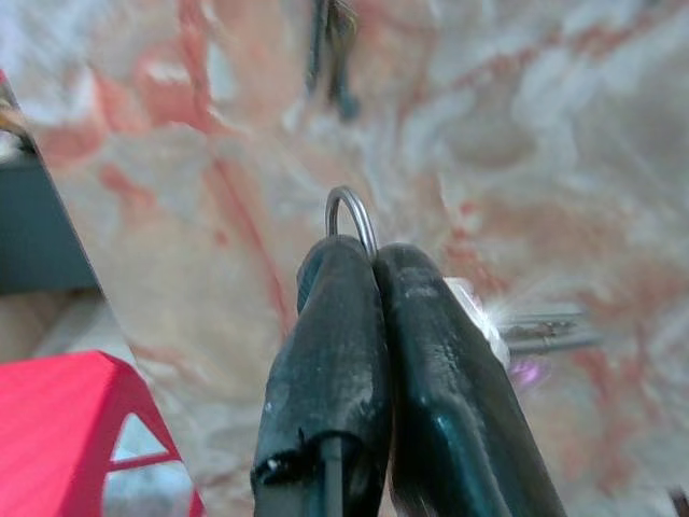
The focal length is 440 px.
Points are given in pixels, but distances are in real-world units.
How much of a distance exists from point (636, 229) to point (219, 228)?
373mm

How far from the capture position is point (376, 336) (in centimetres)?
6.2

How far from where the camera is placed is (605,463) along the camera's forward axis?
1.917ft

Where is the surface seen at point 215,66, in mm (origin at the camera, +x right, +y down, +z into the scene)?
(-85, -123, 285)

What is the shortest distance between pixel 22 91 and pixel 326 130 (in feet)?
0.653

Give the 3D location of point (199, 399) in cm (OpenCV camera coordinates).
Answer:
(-14.7, 14.9, 43.8)

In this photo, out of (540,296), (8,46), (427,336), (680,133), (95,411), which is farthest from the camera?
(95,411)

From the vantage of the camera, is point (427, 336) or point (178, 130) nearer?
point (427, 336)

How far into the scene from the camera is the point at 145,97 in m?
0.290

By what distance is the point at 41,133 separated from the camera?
292mm

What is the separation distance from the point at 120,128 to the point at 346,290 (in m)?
0.291

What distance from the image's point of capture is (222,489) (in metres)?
0.514

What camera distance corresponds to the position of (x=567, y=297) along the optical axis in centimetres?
42.7

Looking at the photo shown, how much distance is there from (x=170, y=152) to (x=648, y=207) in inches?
15.98

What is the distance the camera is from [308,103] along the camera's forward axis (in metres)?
0.304

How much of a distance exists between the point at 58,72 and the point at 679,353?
2.127 feet

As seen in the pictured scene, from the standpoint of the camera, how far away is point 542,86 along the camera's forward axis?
320 millimetres

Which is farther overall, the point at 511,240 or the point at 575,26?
the point at 511,240

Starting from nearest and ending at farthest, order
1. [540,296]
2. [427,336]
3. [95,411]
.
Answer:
[427,336] < [540,296] < [95,411]

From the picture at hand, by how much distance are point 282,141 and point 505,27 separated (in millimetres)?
173

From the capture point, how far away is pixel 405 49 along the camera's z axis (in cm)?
29.3

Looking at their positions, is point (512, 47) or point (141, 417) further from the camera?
point (141, 417)

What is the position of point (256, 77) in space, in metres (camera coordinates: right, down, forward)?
(-0.059, -0.118, 0.291)
